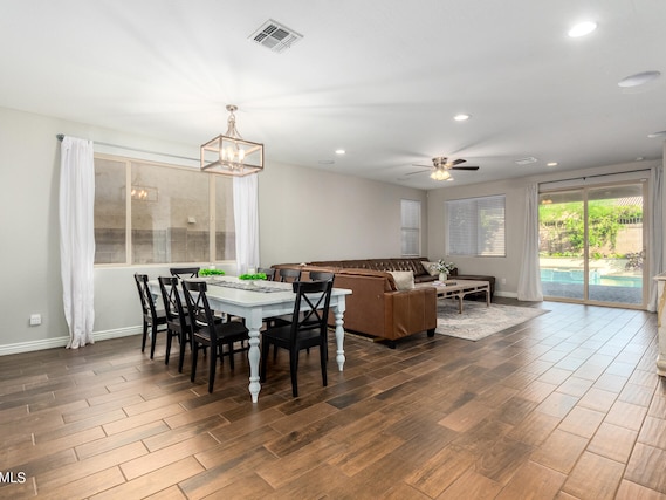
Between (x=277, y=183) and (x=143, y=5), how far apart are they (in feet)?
13.3

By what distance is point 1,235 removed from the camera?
3.66 m

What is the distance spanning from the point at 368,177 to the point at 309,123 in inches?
140

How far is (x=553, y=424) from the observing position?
2337 mm

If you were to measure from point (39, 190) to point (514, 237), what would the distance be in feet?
27.8

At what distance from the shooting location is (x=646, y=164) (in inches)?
251

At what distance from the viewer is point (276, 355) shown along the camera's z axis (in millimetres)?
3777

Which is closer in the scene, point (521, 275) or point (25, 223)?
point (25, 223)

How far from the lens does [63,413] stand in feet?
7.84

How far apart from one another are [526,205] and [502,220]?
62 cm

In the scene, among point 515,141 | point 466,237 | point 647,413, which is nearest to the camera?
point 647,413

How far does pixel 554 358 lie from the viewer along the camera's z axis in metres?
3.68

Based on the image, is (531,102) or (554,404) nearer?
(554,404)

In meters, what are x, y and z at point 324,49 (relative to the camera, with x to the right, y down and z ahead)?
(-0.07, -1.54, 2.68)

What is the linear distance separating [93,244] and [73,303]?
29.1 inches

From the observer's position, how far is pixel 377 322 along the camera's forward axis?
415cm

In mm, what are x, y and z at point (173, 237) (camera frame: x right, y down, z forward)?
(-2351, -190, 5019)

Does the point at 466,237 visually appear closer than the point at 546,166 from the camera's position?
No

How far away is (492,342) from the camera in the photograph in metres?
4.29

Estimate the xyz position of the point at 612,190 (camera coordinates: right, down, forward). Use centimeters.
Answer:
(528, -113, 682)

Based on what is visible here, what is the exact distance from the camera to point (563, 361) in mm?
3611

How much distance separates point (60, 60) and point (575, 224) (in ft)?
27.7

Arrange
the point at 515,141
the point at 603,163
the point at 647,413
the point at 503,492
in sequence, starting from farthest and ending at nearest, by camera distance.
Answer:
the point at 603,163 → the point at 515,141 → the point at 647,413 → the point at 503,492
